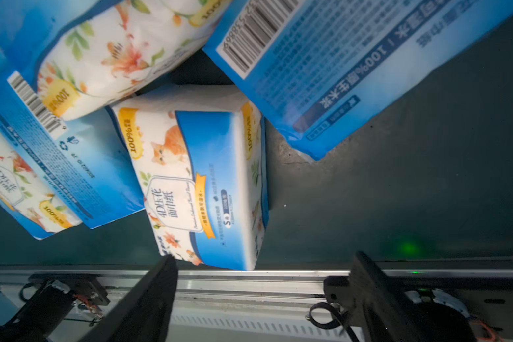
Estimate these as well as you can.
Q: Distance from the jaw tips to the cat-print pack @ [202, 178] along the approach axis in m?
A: 0.061
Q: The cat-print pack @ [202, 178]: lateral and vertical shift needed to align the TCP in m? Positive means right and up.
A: -0.037, 0.005
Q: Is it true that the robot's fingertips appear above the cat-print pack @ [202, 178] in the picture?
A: no
